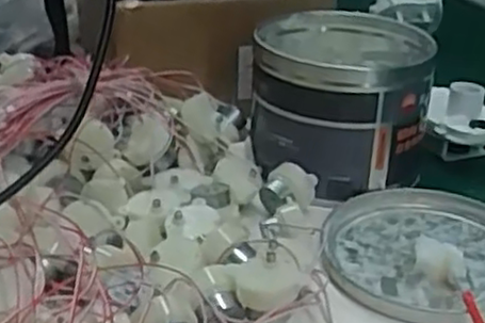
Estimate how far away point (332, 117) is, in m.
0.505
